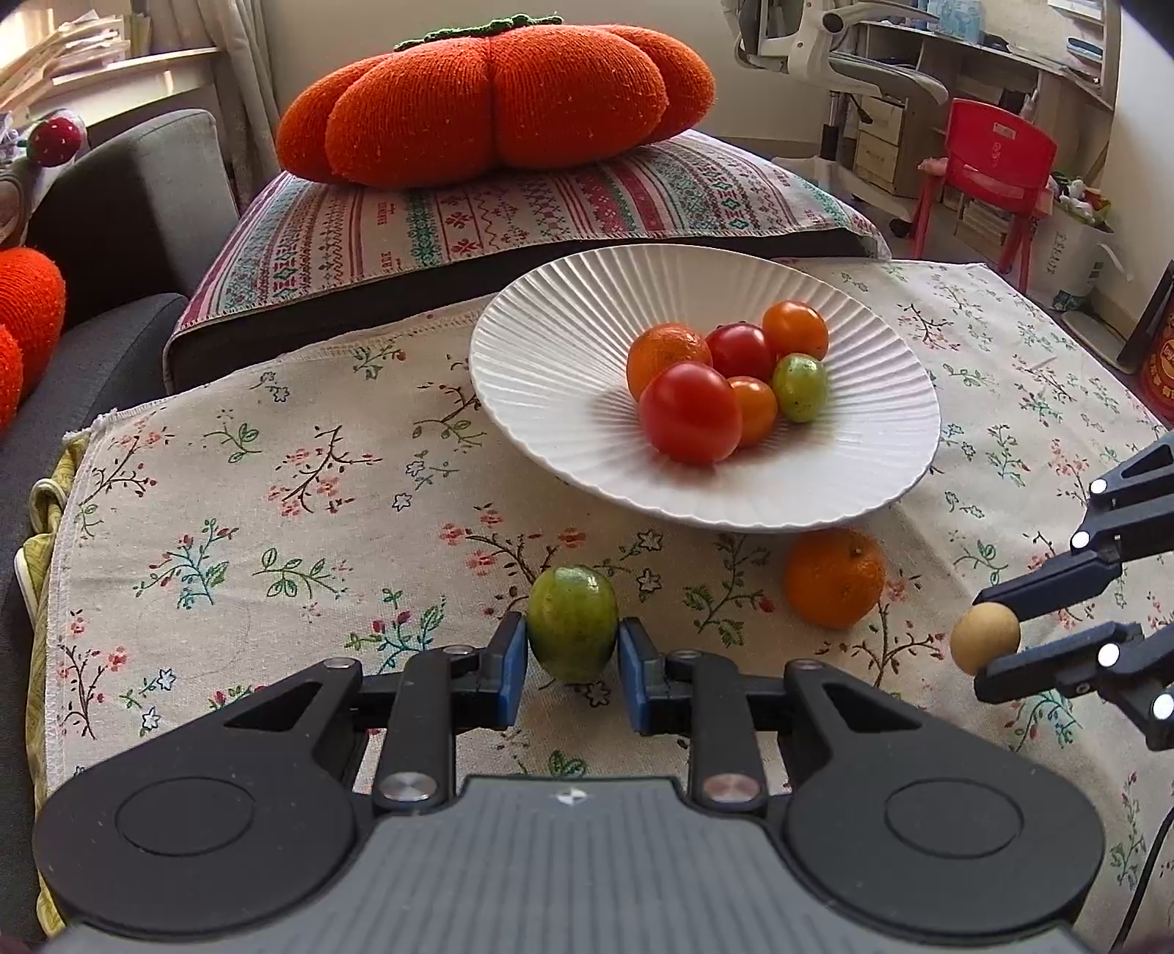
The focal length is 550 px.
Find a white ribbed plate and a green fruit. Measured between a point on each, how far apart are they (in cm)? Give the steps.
White ribbed plate: pixel (558, 353), depth ≈ 25.0 cm
Green fruit: pixel (573, 622), depth ≈ 14.5 cm
Difference in the image plane ≈ 10.2 cm
Depth difference = 25.0 − 14.5 = 10.5 cm
Total distance = √(difference in the image plane² + depth difference²) = √(10.2² + 10.5²) = 14.6 cm
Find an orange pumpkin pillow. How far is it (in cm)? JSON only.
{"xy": [500, 96], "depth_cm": 27.3}
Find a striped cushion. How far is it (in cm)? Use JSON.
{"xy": [514, 206], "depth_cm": 33.0}
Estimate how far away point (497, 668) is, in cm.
11.2
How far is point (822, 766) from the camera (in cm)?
6.6
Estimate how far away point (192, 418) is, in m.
0.240
